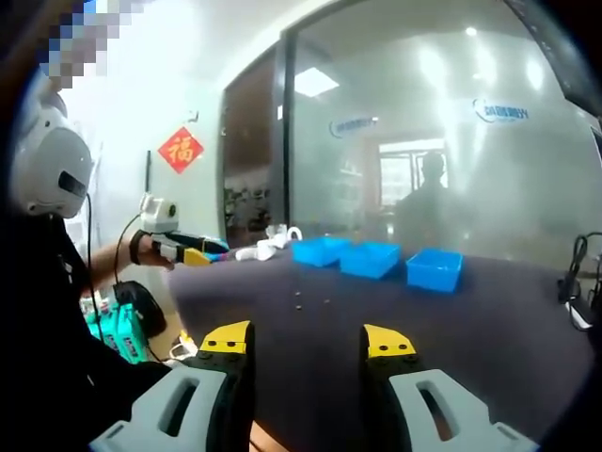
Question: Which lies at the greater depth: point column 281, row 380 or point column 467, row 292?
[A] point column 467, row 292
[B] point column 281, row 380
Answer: A

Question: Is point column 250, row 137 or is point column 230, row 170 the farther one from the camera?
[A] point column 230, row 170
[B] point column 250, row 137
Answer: A

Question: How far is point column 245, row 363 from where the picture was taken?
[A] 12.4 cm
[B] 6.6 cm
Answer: B

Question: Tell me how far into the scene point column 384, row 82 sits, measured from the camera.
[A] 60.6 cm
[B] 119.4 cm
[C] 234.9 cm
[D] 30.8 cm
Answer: A

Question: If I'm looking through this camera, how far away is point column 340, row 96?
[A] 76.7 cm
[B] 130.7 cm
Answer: A

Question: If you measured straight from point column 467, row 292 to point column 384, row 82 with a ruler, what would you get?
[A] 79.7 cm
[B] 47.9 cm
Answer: A

